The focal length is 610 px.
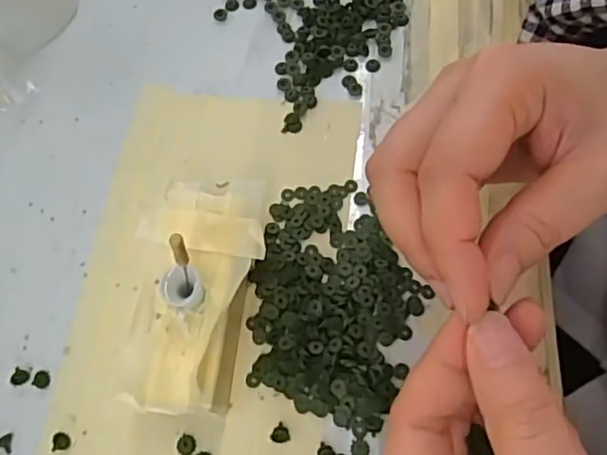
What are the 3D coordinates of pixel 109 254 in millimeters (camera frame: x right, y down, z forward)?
(-86, 10, 275)

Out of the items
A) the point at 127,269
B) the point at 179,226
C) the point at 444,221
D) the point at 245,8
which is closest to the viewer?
the point at 444,221

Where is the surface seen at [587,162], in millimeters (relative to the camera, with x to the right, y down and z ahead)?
(90, -21, 192)

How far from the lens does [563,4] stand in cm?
23.9

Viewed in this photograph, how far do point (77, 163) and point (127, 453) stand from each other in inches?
5.04

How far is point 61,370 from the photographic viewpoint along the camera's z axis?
262mm

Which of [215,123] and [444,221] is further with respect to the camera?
[215,123]

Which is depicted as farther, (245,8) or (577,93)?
(245,8)

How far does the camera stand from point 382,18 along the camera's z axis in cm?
29.8

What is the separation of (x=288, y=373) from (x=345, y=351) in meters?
0.024

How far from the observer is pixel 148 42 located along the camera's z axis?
30.5cm

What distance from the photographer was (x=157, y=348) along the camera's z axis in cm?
22.9

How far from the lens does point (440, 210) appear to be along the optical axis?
17.9 cm

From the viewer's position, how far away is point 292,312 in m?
0.257

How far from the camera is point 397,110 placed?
0.286 m

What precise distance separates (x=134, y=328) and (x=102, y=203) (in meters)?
0.075

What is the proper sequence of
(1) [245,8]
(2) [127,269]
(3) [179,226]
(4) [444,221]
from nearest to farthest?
(4) [444,221] → (3) [179,226] → (2) [127,269] → (1) [245,8]

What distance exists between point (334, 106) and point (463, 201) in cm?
12.7

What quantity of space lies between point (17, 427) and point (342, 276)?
0.464 ft

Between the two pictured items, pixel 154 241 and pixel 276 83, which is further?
pixel 276 83

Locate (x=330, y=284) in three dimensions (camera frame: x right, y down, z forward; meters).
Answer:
(0.011, 0.023, 0.262)

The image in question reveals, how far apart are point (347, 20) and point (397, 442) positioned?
196 mm

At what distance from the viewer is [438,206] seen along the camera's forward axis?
17.9 centimetres
